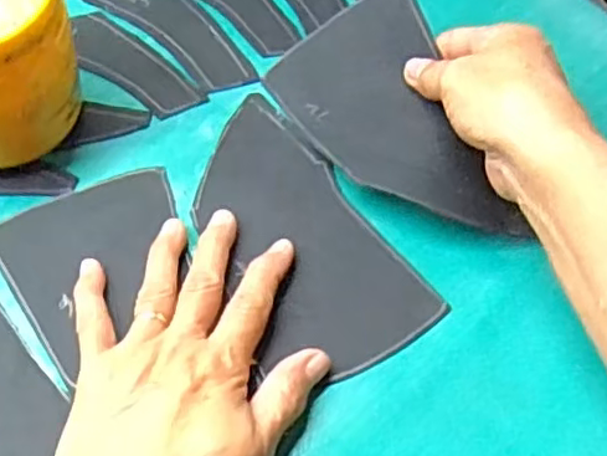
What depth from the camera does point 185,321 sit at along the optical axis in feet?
1.129

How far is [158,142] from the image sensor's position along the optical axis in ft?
1.399

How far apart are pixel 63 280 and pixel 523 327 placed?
22.5 cm

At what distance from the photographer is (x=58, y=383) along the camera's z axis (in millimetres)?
341

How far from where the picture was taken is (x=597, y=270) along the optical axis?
321 millimetres

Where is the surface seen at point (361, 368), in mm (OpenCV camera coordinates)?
(27, 66, 364)

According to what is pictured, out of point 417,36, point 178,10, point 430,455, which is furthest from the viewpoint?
point 178,10

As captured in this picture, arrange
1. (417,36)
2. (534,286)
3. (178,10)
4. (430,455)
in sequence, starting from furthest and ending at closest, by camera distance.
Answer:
(178,10) > (417,36) > (534,286) > (430,455)

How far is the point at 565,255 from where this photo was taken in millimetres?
338

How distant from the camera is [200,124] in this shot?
434mm

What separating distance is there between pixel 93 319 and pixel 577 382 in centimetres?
22.4

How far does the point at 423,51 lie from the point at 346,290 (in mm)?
144

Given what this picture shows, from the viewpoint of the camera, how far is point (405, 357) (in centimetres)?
36.8

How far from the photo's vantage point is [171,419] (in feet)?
0.994

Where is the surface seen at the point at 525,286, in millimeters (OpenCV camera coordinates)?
(108, 29, 387)

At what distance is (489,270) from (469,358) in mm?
49

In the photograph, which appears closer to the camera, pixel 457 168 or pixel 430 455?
pixel 430 455

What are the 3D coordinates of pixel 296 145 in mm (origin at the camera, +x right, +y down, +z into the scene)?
(-4, -46, 432)

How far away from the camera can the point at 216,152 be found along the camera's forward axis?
0.424 metres

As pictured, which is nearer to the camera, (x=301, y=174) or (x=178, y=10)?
(x=301, y=174)

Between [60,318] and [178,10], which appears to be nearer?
[60,318]

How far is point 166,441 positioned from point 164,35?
27.2cm

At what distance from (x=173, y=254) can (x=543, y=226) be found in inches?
6.71
